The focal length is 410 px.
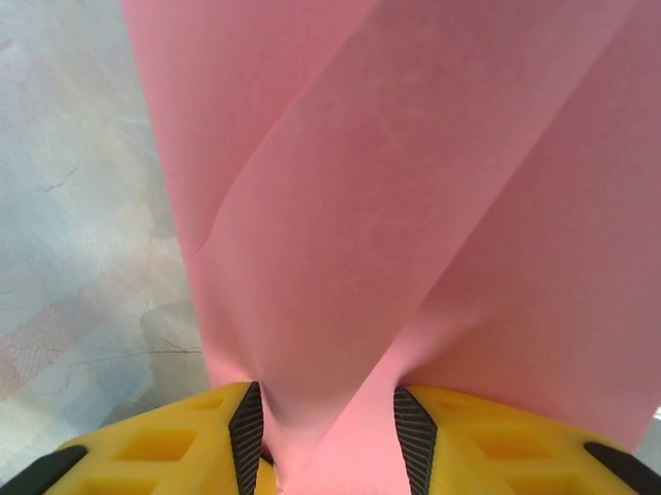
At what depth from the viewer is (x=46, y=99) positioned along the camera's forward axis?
0.085 meters

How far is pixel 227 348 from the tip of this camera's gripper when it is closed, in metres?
0.029

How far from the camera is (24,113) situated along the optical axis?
89mm

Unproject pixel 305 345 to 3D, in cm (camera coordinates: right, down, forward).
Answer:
(-0.4, 2.1, 8.6)

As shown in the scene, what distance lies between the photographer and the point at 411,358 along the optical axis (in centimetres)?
8.1

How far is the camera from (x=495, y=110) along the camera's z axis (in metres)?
0.054

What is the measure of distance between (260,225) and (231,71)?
0.088 ft

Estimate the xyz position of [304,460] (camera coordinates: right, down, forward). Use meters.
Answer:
(-0.006, 0.060, 0.114)

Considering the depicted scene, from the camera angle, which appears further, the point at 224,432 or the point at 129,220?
the point at 129,220

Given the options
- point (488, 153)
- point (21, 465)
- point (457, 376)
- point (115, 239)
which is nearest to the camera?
point (488, 153)

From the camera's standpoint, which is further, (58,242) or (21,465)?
(21,465)

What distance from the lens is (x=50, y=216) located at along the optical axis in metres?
0.105

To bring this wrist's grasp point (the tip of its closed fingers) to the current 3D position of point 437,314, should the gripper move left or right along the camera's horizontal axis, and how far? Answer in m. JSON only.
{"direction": "right", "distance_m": 0.019}

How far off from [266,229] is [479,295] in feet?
0.130

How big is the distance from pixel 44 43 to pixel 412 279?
3.26 inches

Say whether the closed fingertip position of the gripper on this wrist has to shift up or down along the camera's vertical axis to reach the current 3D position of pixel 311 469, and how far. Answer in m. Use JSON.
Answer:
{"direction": "down", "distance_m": 0.028}

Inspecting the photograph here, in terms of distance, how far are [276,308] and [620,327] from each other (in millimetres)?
60

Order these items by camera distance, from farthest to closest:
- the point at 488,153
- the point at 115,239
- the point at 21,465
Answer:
the point at 21,465 > the point at 115,239 > the point at 488,153

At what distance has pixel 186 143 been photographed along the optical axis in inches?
3.02

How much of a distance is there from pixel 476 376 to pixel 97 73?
0.306 feet

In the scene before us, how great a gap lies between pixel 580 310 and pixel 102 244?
106mm

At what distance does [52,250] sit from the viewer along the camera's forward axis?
0.371 feet

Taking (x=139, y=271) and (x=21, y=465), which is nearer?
(x=139, y=271)

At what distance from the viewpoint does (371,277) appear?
7.3cm

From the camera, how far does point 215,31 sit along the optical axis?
0.064 meters

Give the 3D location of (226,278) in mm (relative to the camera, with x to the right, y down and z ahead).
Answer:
(-21, 6, 87)

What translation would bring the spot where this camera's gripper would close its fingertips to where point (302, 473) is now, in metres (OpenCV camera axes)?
(-0.008, 0.030, 0.024)
